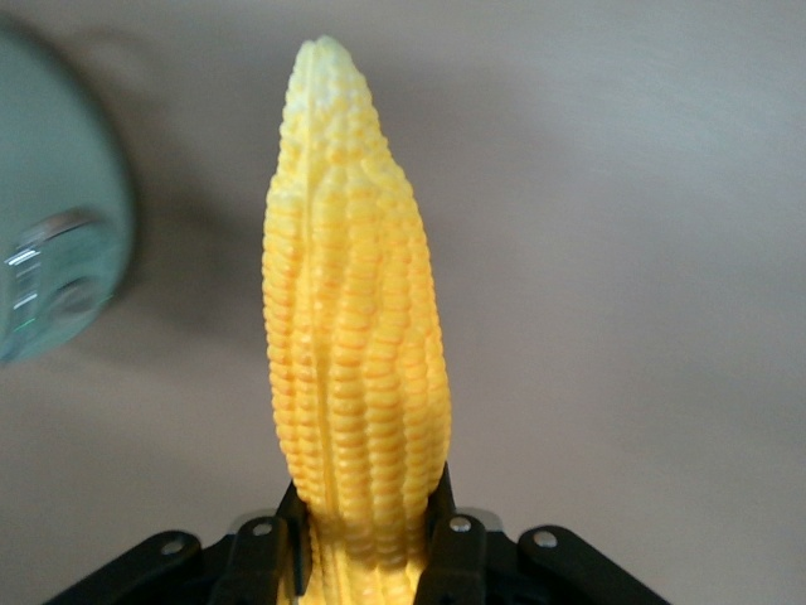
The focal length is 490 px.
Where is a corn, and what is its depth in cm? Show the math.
Pixel: (359, 378)
Opposite edges: (268, 335), (436, 310)
Apparent size = sqrt((436 - 268)**2 + (335 - 310)**2) = 170 px
Real size ~ 4.2 cm
Depth = focal length * real size / apparent size = 490 * 4.2 / 170 = 12.1 cm
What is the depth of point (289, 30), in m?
0.31
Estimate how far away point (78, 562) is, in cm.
59.6
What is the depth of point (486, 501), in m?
0.44
